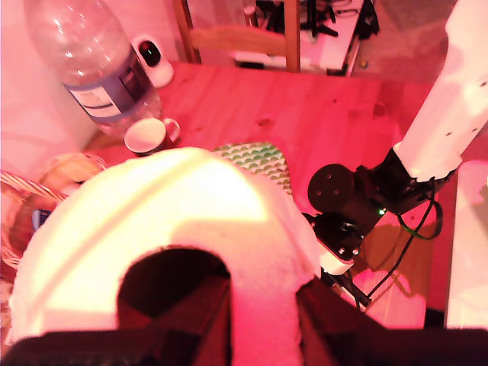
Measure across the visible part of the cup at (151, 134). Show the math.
Physical size: about 11.8 cm
Edge pixels: (125, 144), (179, 125)
Size in pixels = sqrt((179 - 125)^2 + (144 - 125)^2) = 57 px
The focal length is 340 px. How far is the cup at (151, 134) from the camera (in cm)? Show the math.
Distance = focal length * physical size / size in pixels = 340 * 11.8 / 57 = 70.4 cm
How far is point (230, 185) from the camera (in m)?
0.103
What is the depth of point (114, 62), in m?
0.639
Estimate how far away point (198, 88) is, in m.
0.833
